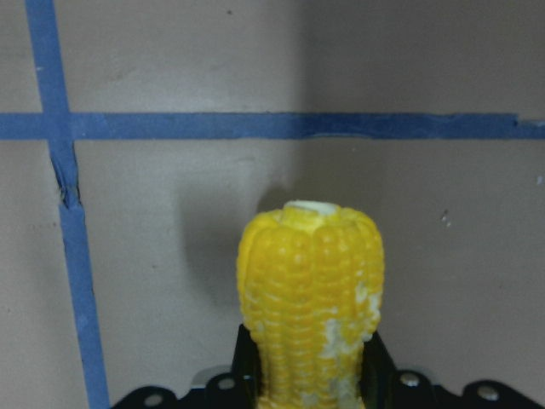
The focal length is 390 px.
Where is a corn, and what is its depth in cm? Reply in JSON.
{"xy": [311, 260], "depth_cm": 12.3}
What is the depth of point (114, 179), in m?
0.167
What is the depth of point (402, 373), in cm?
11.4
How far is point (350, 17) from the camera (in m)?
0.150
